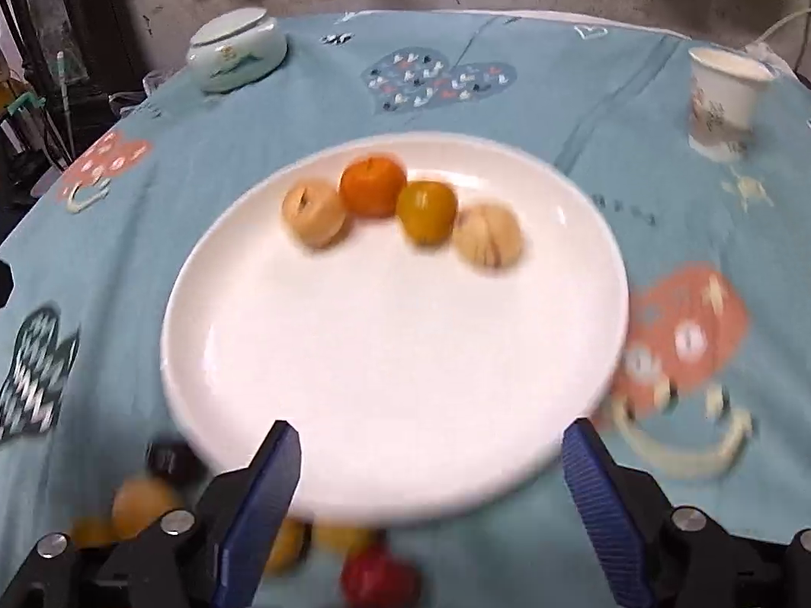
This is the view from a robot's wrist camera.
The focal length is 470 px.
Q: Would a student be correct in claiming the camera is closer to the yellow-orange fruit @ [426, 212] than to the lidded ceramic jar?
A: yes
Q: If the lidded ceramic jar and the paper cup were packed into a tray keeping their left-to-right order from the photo, which end would the lidded ceramic jar go in, left or right?
A: left
Q: If I'm looking into the lens and want the tan fruit @ [313, 213] moved next to the paper cup, do I move it to my left or right?
A: left
Q: With the camera turning rightward, would whatever is at the centre of the current view leave the shot later or earlier than the lidded ceramic jar?
A: later
Q: If a report wrongly lists one of the lidded ceramic jar or the tan fruit @ [313, 213] as the larger, which one does it list?
A: the tan fruit
Q: Which way would a fan aimed from the tan fruit @ [313, 213] at the pale fruit @ [488, 236] push the air, left or right as seen by the camera?
A: right
